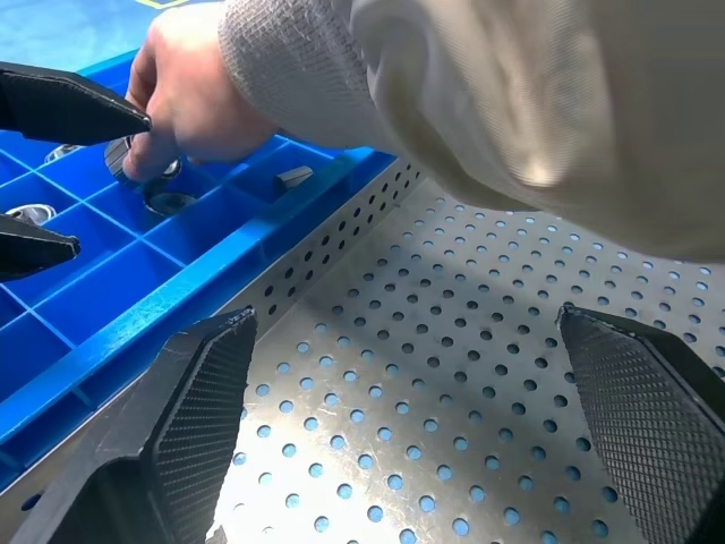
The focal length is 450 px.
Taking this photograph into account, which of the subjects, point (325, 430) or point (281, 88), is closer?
point (281, 88)

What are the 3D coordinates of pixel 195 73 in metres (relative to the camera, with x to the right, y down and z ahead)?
(-0.066, -0.081, 0.181)

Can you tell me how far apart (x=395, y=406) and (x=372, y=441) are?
0.070 ft

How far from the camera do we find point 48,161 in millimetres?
303

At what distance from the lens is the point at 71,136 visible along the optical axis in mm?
184

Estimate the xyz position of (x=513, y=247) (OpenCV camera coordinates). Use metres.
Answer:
(0.106, -0.016, 0.299)

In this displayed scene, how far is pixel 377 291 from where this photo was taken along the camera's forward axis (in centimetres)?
26.8

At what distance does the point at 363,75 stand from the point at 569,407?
18.6 centimetres

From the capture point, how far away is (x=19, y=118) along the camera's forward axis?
17.6 centimetres

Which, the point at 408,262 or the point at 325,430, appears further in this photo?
the point at 408,262

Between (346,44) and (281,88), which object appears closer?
(346,44)

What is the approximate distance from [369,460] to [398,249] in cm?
13.9

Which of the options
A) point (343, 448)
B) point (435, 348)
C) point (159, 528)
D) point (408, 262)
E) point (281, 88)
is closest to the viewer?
point (159, 528)

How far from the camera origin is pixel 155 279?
0.253 metres

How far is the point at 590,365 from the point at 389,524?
0.427 ft

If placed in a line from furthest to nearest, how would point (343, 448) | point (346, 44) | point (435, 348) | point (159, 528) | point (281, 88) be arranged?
point (435, 348) > point (343, 448) > point (281, 88) > point (346, 44) > point (159, 528)

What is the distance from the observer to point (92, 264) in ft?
0.886

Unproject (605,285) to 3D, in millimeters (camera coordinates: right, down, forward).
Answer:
(157, 9, 278)

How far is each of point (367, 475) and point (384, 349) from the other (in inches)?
2.61

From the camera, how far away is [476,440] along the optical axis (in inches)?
8.15

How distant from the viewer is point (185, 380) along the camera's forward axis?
0.222ft

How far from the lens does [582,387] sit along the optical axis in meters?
0.094

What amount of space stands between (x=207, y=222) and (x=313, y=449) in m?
0.149
